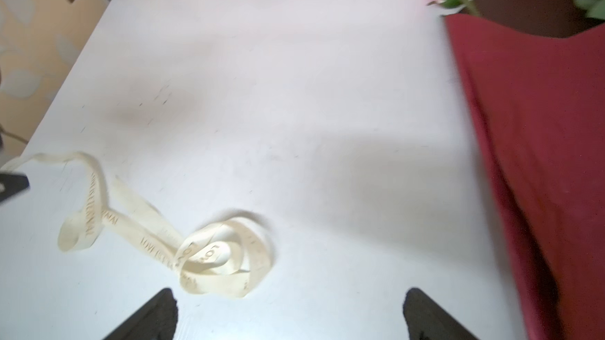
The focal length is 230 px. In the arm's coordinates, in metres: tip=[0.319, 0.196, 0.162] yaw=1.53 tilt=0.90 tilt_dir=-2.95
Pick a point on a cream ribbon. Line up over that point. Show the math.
Cream ribbon: pixel (207, 261)
Spot straight below the gripper: (329, 285)
Gap right in the picture ≈ -0.139 m
Gap up in the picture ≈ 0.022 m
Picture right, in the arm's axes = (cos(yaw), sin(yaw)) = (cos(1.53), sin(1.53)) = (0.041, 0.999)
Picture up, in the arm's axes = (-sin(yaw), cos(yaw)) = (-0.999, 0.041)
Move = gap right × picture right + gap up × picture up = -0.139 × (0.041, 0.999) + 0.022 × (-0.999, 0.041) = (-0.028, -0.138) m
Goal = tip + move = (0.319, 0.196) + (-0.028, -0.138) = (0.291, 0.058) m
Length of the move = √((-0.028)² + (-0.138)²) = 0.141 m
Lined up already (within 0.02 m)? 0.141 ≥ 0.02, so no
